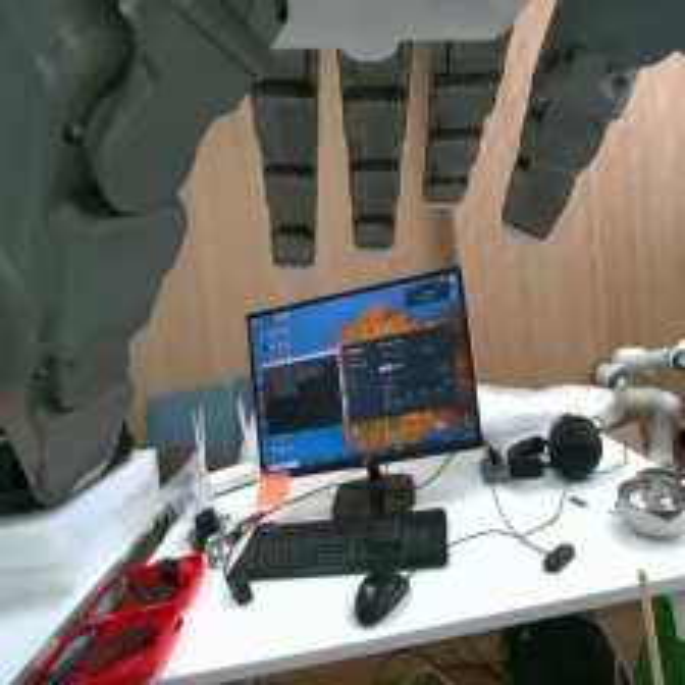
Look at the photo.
The difference in camera distance, point (x=567, y=209) minus point (x=316, y=490), is 1.31 meters.
Between point (x=316, y=344) and point (x=206, y=301), the one lying at greater depth is point (x=206, y=301).
Looking through the camera, point (x=206, y=438) is about 2.53 meters away.
From the viewpoint of this photo, point (x=172, y=396) is 2.60 meters away.
The depth at point (x=221, y=371) is 2.79 meters.
